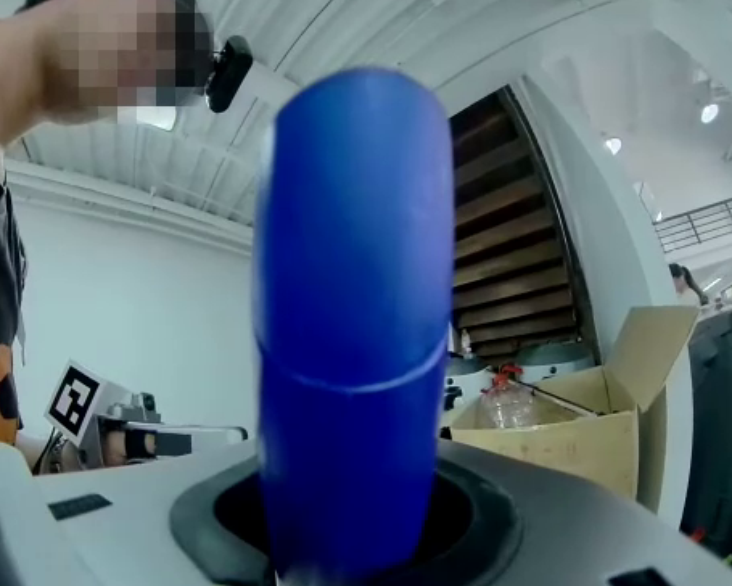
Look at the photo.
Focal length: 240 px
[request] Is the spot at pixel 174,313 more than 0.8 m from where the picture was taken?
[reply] yes
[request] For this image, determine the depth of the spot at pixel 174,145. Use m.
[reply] 1.39 m
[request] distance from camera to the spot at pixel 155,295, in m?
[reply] 1.78 m
